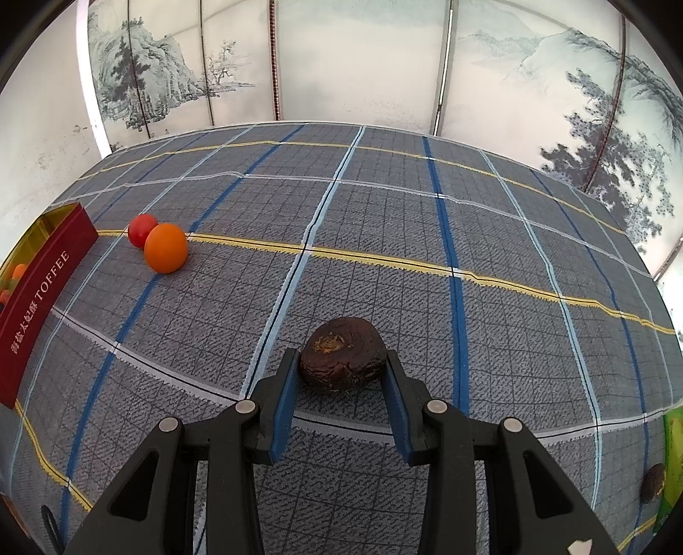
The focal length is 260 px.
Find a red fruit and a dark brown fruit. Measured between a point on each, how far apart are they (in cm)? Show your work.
Red fruit: pixel (143, 224), depth ≈ 17.2 cm
Dark brown fruit: pixel (345, 353), depth ≈ 10.5 cm
Gap across the image ≈ 18.7 cm
Depth gap = 17.2 − 10.5 = 6.7 cm
Distance = √(gap across the image² + depth gap²) = √(18.7² + 6.7²) = 19.9 cm
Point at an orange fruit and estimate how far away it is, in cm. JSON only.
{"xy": [167, 241], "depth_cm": 15.2}
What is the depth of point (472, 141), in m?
0.595
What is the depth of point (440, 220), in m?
0.208
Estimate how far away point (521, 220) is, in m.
0.222
